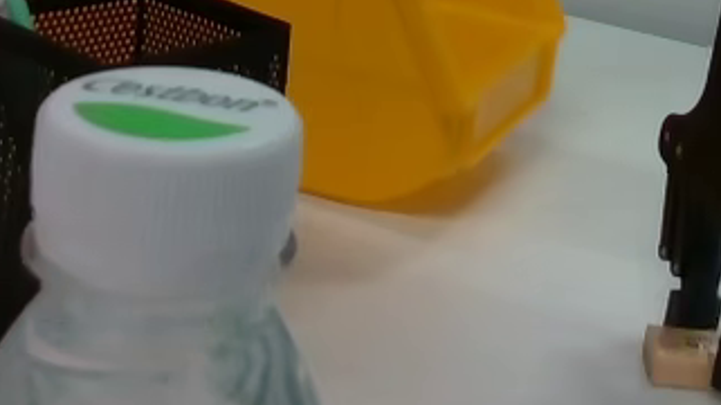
Find the true width of the eraser. -> 2.4cm
